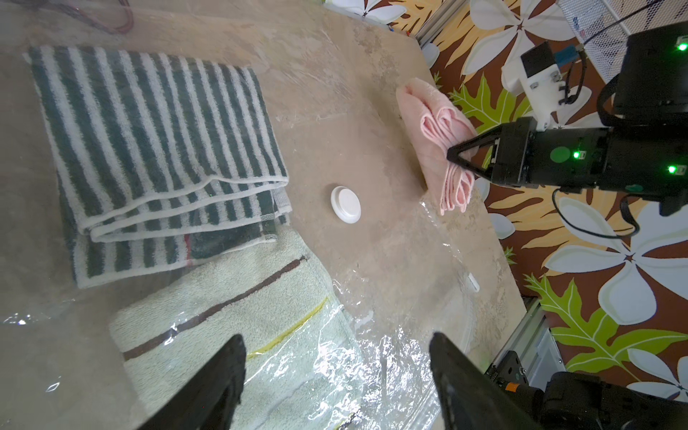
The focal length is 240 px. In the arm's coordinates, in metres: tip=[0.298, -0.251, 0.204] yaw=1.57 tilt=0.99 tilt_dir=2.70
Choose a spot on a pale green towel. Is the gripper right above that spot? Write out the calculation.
Pale green towel: at (231, 298)
Where the gripper would land: (250, 330)
Offset right in the picture ≈ -0.019 m
Offset up in the picture ≈ 0.025 m
Picture right, in the arm's axes = (cos(yaw), sin(yaw)) = (cos(1.57), sin(1.57)) = (0.001, 1.000)
Picture up, in the arm's axes = (-sin(yaw), cos(yaw)) = (-1.000, 0.001)
Move = offset right * picture right + offset up * picture up = -0.019 * (0.001, 1.000) + 0.025 * (-1.000, 0.001) = (-0.025, -0.019) m
Goal = tip + move = (0.298, -0.251) + (-0.025, -0.019) = (0.273, -0.270) m
Length of the move = sqrt((-0.025)^2 + (-0.019)^2) = 0.031 m
Lined up (within 0.02 m)? 0.031 >= 0.02, so no
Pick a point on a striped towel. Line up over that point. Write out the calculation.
Striped towel: at (156, 149)
Where the gripper would land: (250, 330)
Offset right in the picture ≈ -0.101 m
Offset up in the picture ≈ 0.142 m
Picture right, in the arm's axes = (cos(yaw), sin(yaw)) = (cos(1.57), sin(1.57)) = (0.001, 1.000)
Picture up, in the arm's axes = (-sin(yaw), cos(yaw)) = (-1.000, 0.001)
Move = offset right * picture right + offset up * picture up = -0.101 * (0.001, 1.000) + 0.142 * (-1.000, 0.001) = (-0.142, -0.101) m
Goal = tip + move = (0.298, -0.251) + (-0.142, -0.101) = (0.156, -0.352) m
Length of the move = sqrt((-0.142)^2 + (-0.101)^2) = 0.174 m
Lined up to begin with (within 0.02 m)? 0.174 >= 0.02, so no
